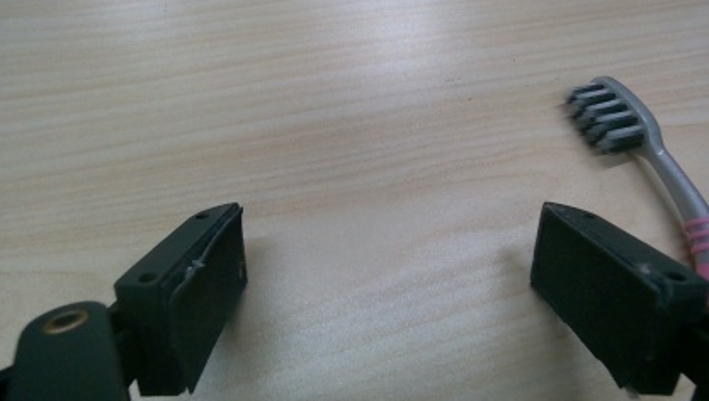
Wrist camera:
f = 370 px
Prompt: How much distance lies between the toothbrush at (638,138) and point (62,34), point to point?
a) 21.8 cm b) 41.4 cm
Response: a) 21.8 cm

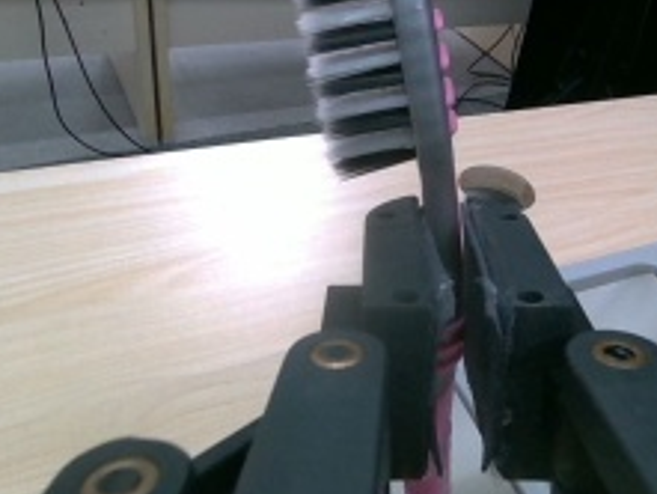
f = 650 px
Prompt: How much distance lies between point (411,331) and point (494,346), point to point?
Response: 1.1 cm

